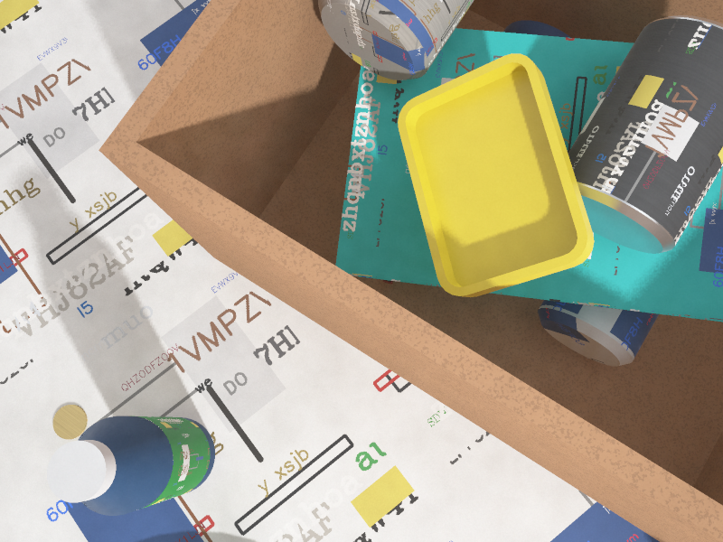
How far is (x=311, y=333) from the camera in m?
0.528

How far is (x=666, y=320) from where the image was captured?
1.695ft

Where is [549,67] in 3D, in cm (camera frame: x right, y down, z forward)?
(11.6, -12.6, 43.1)

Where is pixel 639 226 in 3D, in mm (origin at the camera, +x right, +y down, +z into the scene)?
(142, -23, 355)

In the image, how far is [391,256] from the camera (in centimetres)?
43.7

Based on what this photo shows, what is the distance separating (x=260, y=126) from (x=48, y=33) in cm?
26.9

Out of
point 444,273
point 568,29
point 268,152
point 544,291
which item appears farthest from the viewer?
point 568,29

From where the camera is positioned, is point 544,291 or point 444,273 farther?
point 544,291

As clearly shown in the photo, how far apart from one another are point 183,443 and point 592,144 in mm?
303

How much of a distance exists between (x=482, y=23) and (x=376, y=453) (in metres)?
0.356

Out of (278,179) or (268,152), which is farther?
(278,179)

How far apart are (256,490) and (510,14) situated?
415 mm

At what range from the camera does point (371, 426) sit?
0.512 meters

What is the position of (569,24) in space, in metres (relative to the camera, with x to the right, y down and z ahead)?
(0.156, -0.185, 0.521)

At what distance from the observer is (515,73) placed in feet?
1.242

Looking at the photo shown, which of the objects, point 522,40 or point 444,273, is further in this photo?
point 522,40

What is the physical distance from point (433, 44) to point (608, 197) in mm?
129

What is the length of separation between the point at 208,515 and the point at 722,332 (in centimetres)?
40.0

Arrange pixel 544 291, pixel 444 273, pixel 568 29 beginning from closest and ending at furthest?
pixel 444 273, pixel 544 291, pixel 568 29

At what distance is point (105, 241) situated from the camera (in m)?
0.551

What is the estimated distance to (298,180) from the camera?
0.552 m

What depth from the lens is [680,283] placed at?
41.8cm

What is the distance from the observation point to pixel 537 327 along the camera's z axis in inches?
20.45
